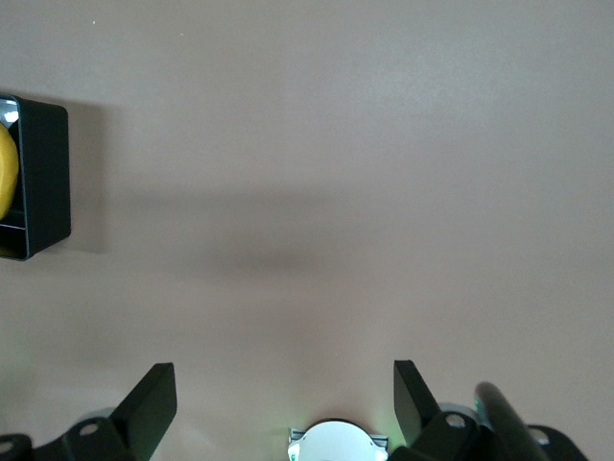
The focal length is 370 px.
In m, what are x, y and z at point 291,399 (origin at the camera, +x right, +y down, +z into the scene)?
(-0.034, 0.312, 0.691)

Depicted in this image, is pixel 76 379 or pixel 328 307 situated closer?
pixel 328 307

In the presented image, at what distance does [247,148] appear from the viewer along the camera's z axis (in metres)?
0.58

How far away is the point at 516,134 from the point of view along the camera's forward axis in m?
0.53

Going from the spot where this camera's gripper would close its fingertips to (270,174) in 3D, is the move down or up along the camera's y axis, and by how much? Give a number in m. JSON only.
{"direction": "up", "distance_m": 0.151}

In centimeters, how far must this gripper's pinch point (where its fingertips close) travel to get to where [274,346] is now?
52.4

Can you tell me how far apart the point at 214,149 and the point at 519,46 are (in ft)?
1.52

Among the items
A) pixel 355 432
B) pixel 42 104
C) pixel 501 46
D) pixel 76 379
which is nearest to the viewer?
pixel 501 46

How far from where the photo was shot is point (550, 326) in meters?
0.60

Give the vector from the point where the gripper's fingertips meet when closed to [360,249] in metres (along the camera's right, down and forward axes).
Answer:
(0.093, -0.032, 0.438)

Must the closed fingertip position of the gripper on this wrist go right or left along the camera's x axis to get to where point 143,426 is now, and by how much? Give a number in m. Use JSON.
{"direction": "left", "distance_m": 0.043}

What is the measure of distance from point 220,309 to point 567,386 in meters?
0.61

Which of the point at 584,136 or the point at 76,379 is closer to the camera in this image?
the point at 584,136

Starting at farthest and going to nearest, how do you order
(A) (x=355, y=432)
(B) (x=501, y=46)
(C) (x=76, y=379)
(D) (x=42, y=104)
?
(C) (x=76, y=379) → (A) (x=355, y=432) → (D) (x=42, y=104) → (B) (x=501, y=46)

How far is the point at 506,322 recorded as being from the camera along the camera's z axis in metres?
0.61

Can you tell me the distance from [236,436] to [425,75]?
0.73m

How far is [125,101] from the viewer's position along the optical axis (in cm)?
58.1

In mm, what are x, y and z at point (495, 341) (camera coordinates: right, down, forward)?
(311, 183, 616)

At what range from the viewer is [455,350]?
0.63m

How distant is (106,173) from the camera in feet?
2.02

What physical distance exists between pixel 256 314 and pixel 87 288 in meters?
0.32

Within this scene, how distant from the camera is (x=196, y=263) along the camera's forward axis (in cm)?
64.1

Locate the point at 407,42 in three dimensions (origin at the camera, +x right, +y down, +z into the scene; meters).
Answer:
(0.137, -0.266, 0.518)

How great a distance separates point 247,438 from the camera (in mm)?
727

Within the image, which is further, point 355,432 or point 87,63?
point 355,432

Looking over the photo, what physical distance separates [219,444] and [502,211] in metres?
0.68

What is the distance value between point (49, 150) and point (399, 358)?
65.7 cm
